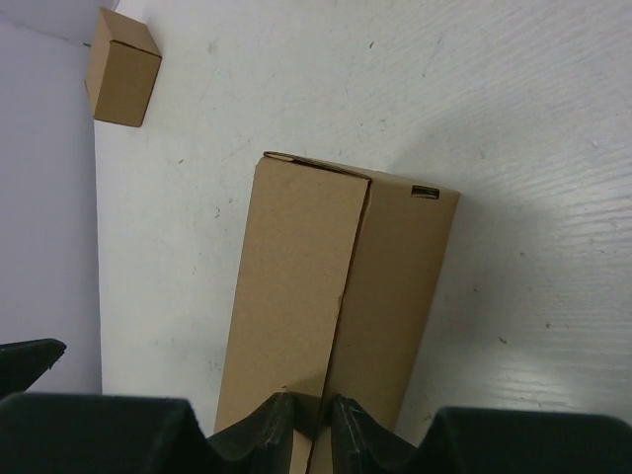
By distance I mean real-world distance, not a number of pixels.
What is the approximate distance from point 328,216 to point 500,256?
9.4cm

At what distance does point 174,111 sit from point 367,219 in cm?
39.5

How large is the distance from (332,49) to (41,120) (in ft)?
2.38

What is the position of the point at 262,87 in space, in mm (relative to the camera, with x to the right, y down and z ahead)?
(-42, -119, 312)

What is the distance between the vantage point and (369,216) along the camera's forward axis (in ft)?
0.39

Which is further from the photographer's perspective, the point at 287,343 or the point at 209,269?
the point at 209,269

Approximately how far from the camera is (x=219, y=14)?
0.36 metres

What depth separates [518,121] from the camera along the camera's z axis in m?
0.17

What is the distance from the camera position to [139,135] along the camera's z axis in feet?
1.75

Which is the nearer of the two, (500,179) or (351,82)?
(500,179)

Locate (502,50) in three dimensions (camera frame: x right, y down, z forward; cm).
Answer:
(8.4, -8.2, 17.1)

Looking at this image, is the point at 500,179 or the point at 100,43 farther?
the point at 100,43

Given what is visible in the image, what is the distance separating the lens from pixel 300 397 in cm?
13.3

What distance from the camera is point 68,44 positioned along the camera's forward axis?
786mm

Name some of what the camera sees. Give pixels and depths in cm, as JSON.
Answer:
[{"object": "paper box", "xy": [326, 286], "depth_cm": 12.4}]

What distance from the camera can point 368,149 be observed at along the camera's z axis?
0.751 feet

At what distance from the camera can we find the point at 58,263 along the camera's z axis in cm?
71.8

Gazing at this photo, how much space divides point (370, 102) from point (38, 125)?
761 mm
